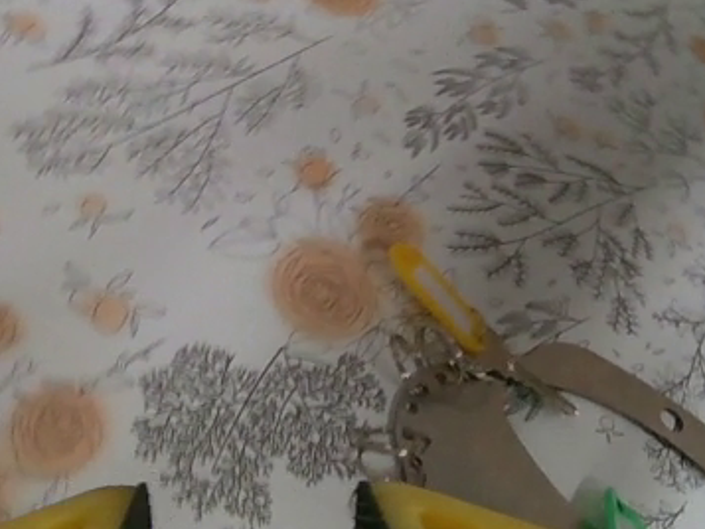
If the photo is trimmed a little at a time from the bottom, which of the yellow tag at (441,299) or the sandal gets cut off first?
the sandal
To keep clear of the sandal, which way should the gripper head, left or right, from the camera's view?
left
From the camera's view, which way, right or left, would the yellow tag at (441,299) need to slide to meet the gripper?
left
If the gripper moved right, as seen from its wrist camera, would that carry it toward the sandal?
yes
